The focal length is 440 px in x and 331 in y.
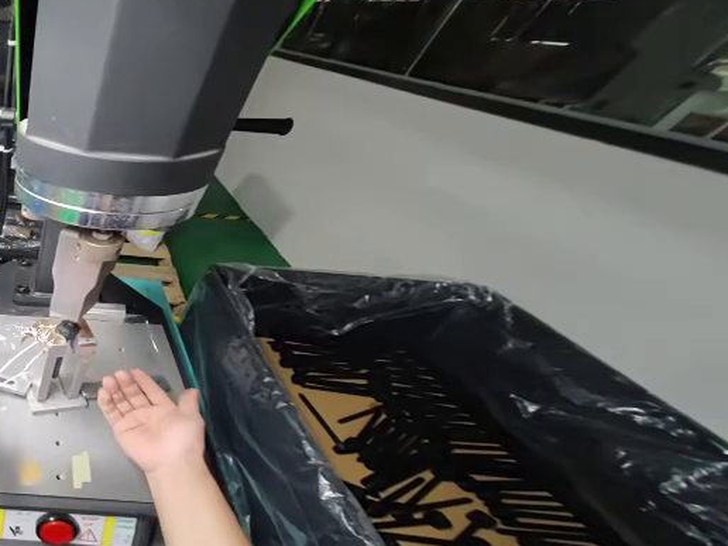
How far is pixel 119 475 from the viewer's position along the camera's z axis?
1.518 ft

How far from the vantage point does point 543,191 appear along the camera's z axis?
8.939ft

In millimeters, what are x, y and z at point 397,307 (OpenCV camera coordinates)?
(62, 83, 1050)

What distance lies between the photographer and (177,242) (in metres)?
2.965

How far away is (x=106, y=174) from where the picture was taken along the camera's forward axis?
25.2 centimetres

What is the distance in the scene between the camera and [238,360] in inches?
26.01

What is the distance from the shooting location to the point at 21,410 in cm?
45.2

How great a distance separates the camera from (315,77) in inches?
90.01

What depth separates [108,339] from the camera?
65.3 centimetres

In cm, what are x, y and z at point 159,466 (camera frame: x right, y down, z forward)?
(-15.3, 25.6, 43.4)

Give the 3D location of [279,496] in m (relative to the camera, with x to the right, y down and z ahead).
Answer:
(-0.061, 0.322, 0.545)

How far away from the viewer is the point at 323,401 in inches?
36.29

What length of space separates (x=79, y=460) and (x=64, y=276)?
0.305 metres
